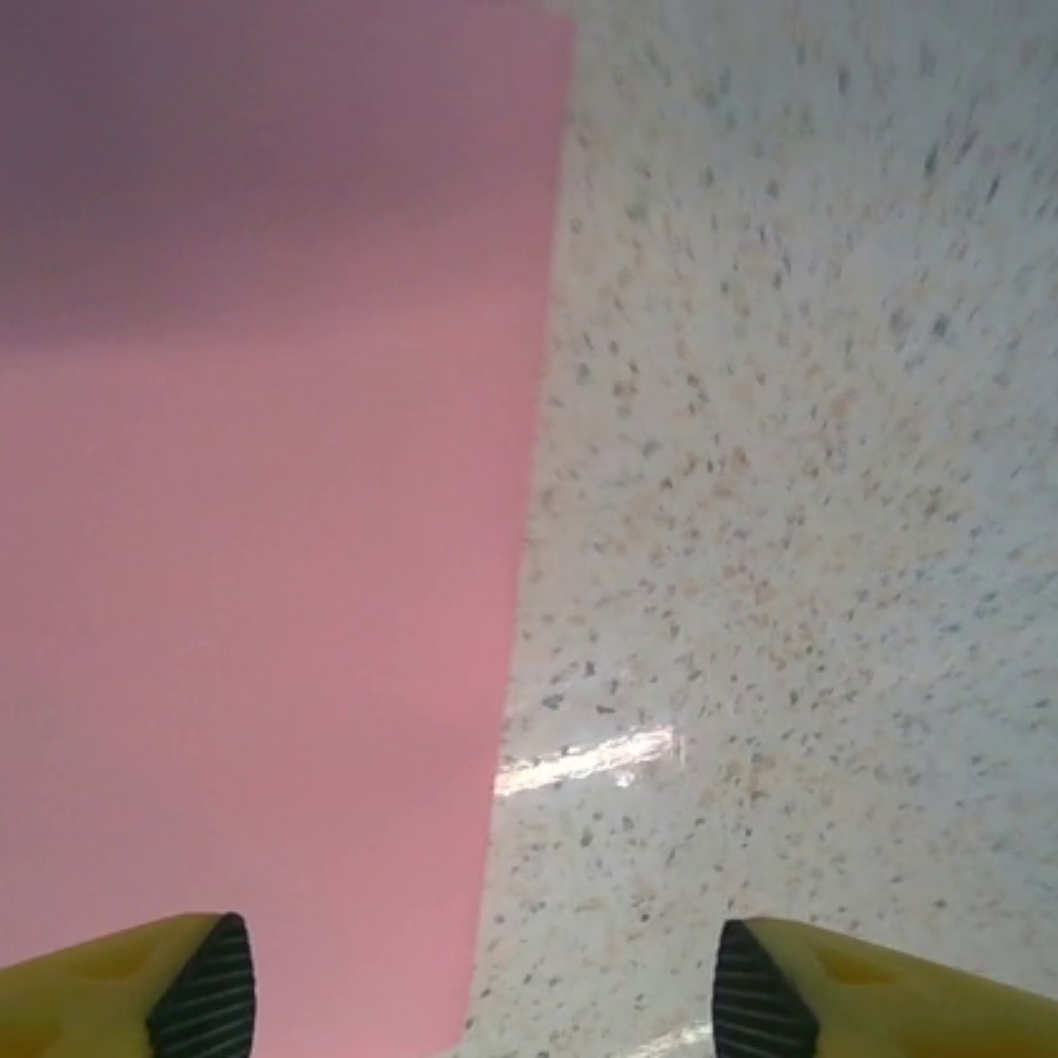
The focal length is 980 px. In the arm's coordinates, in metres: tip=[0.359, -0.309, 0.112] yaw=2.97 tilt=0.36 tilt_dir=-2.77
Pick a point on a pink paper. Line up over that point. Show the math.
Pink paper: pixel (235, 240)
Spot straight below the gripper: (324, 642)
Error right in the image ≈ -0.011 m
Error up in the image ≈ 0.071 m
Image right, in the arm's axes = (cos(yaw), sin(yaw)) = (cos(2.97), sin(2.97)) = (-0.985, 0.171)
Image up, in the arm's axes = (-sin(yaw), cos(yaw)) = (-0.171, -0.985)
Move = error right × image right + error up × image up = -0.011 × (-0.985, 0.171) + 0.071 × (-0.171, -0.985) = (-0.001, -0.072) m
New position = tip + move = (0.359, -0.309) + (-0.001, -0.072) = (0.358, -0.381) m
Length of the move = √((-0.001)² + (-0.072)²) = 0.072 m
Already lined up (within 0.02 m)? 0.072 ≥ 0.02, so no
